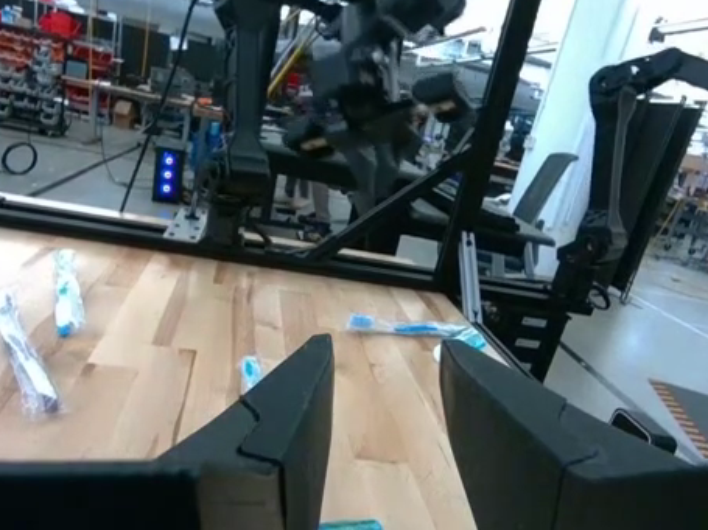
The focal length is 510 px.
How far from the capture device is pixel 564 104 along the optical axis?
3.341m

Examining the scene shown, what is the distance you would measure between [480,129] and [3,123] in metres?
4.067

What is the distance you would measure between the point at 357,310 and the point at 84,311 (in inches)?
10.22

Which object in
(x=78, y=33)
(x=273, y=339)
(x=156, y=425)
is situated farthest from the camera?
(x=78, y=33)

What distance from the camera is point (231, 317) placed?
463mm

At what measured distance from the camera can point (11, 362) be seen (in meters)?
0.343

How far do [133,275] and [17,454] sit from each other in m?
0.249

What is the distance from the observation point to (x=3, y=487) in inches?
1.37

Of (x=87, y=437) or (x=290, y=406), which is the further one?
(x=87, y=437)

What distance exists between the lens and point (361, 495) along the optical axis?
301 millimetres

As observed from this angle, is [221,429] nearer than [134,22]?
Yes

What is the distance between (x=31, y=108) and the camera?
3.646 metres

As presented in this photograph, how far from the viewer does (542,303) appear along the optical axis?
835mm

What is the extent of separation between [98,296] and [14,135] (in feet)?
13.749

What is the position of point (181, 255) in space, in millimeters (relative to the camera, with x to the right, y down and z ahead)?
(-198, -11, 573)

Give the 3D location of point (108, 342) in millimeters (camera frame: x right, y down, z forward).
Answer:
(-193, 61, 387)

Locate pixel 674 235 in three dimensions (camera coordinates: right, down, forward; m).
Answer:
(2.450, -0.226, 3.888)

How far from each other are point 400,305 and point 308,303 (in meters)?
0.109

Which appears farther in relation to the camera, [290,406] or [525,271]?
[525,271]

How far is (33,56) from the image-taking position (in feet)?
11.571

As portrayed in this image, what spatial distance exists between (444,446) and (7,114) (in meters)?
4.332

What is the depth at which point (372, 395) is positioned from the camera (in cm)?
39.7

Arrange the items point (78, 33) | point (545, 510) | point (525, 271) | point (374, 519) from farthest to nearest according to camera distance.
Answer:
point (78, 33) > point (525, 271) > point (374, 519) > point (545, 510)
